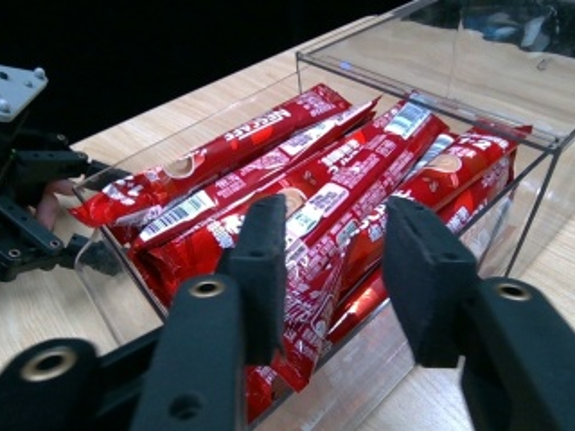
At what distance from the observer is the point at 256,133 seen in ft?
0.622

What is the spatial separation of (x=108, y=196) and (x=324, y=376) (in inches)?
4.50

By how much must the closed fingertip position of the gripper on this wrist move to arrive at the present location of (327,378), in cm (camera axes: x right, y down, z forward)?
(-0.1, 4.2, 0.4)

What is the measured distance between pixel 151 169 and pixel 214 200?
0.098 feet

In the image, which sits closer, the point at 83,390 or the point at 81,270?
the point at 83,390

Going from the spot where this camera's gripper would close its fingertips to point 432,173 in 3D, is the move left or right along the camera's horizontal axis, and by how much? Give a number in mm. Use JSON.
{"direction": "right", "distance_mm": 40}

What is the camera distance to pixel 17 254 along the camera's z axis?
222mm

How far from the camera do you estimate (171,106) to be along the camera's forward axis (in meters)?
0.450

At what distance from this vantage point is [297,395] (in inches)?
4.17

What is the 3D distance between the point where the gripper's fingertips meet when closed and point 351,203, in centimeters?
3.9

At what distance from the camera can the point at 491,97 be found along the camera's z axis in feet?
1.145

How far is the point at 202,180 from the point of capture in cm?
17.9

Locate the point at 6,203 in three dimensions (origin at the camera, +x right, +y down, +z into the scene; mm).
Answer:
(-168, -7, 240)

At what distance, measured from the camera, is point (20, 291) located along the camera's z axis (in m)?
0.277

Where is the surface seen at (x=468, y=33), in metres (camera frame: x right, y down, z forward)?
(0.160, -0.162, 0.337)

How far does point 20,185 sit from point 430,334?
0.287 metres

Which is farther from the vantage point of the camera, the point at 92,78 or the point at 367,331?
the point at 92,78

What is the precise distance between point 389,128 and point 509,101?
0.228 meters

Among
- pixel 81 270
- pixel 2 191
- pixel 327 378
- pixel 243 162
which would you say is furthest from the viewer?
pixel 2 191

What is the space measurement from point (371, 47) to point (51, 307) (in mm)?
284

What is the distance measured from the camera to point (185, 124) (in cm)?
41.8

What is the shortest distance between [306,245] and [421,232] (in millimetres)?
58

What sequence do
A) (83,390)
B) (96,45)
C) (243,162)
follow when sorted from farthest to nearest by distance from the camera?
1. (96,45)
2. (243,162)
3. (83,390)

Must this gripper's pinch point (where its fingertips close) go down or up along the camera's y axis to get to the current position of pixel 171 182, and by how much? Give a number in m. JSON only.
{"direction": "up", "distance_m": 0.021}

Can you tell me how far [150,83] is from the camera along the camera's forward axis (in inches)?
45.33

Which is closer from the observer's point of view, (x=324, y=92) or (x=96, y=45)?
(x=324, y=92)

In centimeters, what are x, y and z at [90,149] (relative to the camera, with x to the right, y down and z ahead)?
(-19.8, -6.6, 40.1)
